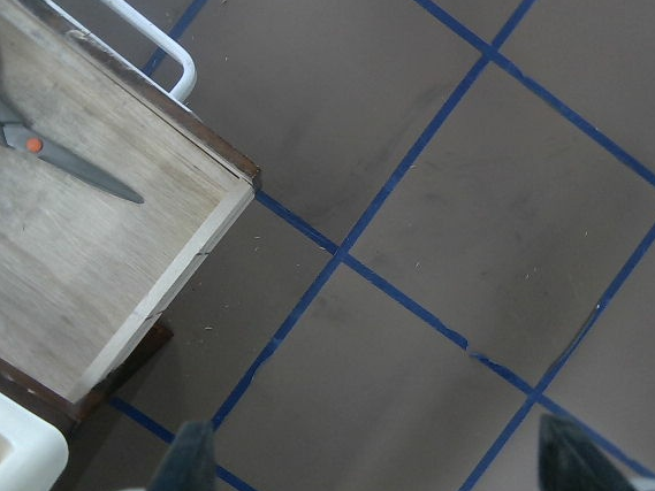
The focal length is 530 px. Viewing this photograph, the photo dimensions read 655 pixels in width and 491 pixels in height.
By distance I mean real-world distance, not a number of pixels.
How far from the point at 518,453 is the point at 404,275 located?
21.2cm

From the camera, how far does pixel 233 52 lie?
19.44 inches

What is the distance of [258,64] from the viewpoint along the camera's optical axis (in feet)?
1.624

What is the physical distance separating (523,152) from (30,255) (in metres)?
0.429

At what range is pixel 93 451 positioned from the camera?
0.511m

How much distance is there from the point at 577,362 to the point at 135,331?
41.7 centimetres

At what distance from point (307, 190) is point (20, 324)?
10.18 inches

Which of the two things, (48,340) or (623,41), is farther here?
(623,41)

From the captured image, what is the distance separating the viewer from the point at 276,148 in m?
0.501

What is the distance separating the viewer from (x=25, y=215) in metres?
0.375

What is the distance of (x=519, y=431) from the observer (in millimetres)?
528

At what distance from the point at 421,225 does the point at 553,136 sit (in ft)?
0.502

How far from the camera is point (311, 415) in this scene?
0.518m

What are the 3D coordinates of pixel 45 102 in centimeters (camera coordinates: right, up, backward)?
(-20.0, 10.1, -37.9)

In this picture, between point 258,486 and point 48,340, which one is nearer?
point 48,340

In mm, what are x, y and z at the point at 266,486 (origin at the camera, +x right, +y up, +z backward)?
(-59, -234, -521)

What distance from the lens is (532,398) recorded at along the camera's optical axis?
526 millimetres

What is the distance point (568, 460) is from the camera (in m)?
0.126

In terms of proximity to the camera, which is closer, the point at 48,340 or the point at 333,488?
the point at 48,340

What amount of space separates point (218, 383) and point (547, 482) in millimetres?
412

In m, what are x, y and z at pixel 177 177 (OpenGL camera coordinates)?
(-0.108, 0.049, -0.386)
